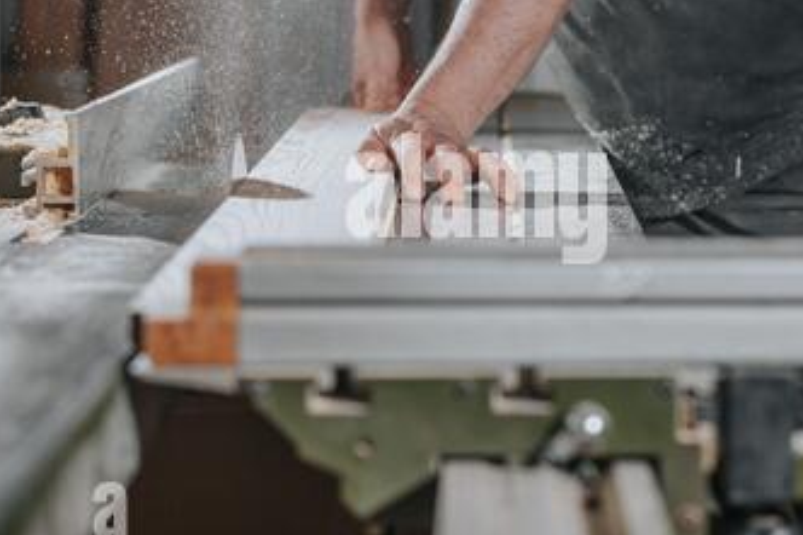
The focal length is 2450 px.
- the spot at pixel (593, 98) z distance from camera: 3.86 meters.
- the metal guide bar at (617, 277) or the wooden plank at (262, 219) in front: The metal guide bar.
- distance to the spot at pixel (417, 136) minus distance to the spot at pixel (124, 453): 0.62 meters.
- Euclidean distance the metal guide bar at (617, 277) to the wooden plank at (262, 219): 0.72 meters.
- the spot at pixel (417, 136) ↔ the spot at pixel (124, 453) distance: 0.77 meters.
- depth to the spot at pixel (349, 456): 2.47 meters.
